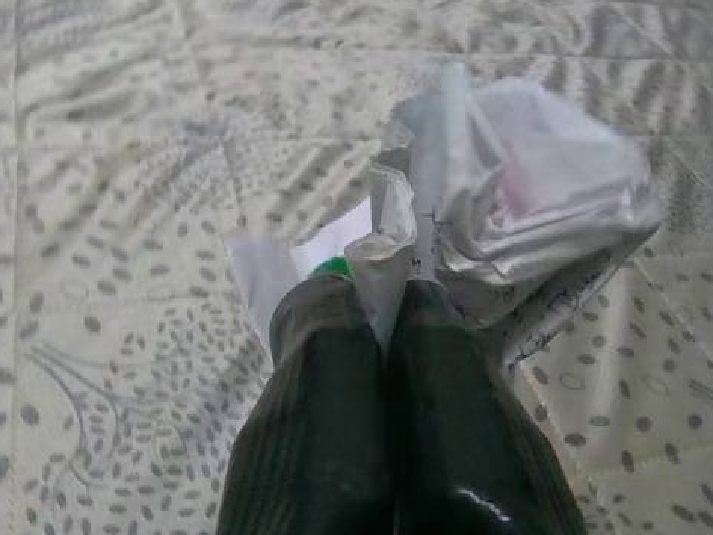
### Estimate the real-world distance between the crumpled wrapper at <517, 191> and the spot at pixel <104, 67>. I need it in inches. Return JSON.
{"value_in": 11.8}

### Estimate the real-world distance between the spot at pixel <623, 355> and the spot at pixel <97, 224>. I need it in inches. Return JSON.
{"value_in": 9.4}

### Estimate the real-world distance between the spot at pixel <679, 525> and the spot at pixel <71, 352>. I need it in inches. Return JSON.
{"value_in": 9.1}

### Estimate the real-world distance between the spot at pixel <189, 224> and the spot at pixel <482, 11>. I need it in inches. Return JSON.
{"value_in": 13.0}

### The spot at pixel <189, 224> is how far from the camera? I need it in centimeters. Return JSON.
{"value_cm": 27.2}

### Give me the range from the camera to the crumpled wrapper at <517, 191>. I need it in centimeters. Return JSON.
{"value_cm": 11.4}

